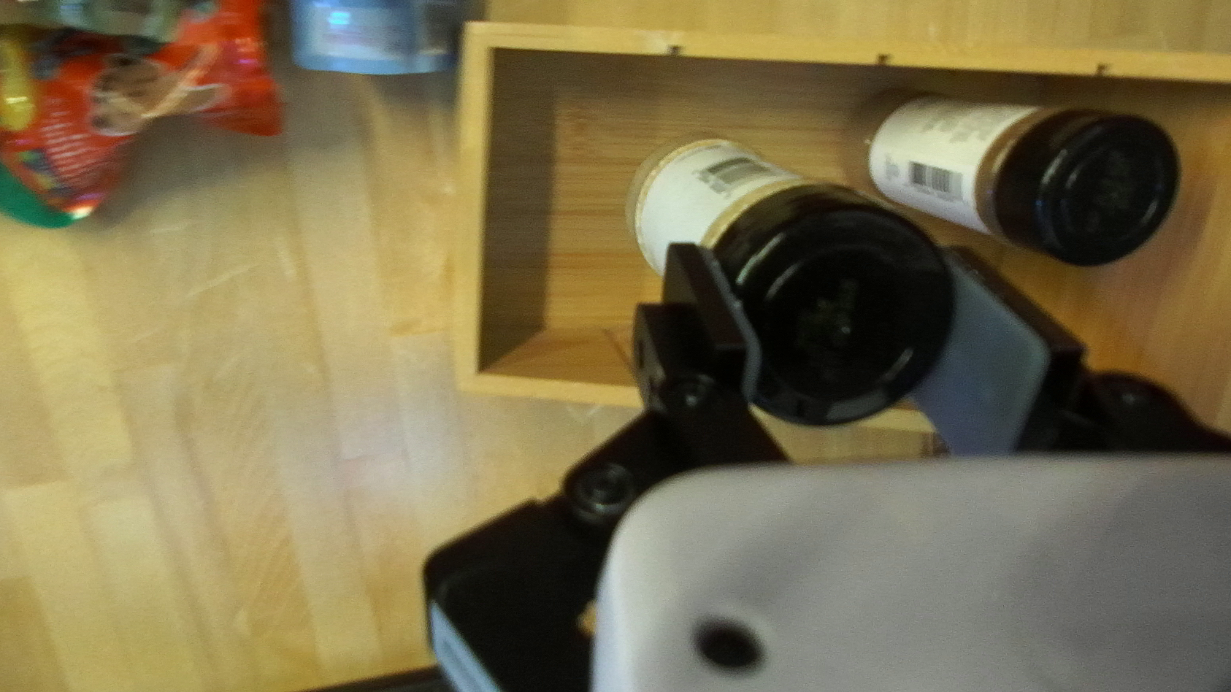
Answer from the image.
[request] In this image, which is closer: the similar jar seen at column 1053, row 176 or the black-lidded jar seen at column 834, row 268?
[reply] black-lidded jar
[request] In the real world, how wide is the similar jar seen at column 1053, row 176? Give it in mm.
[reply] 42
